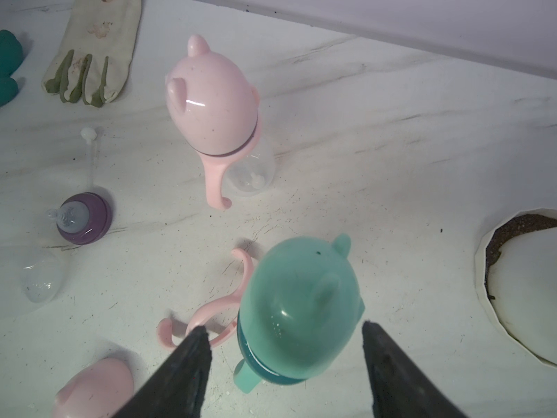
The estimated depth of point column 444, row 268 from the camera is 0.29 m.
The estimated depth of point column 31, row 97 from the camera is 0.40 m.
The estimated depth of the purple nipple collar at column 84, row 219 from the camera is 0.32 m.
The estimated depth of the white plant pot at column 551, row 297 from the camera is 0.20 m.
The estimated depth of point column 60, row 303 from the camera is 0.32 m.
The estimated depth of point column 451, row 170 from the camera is 0.31 m.
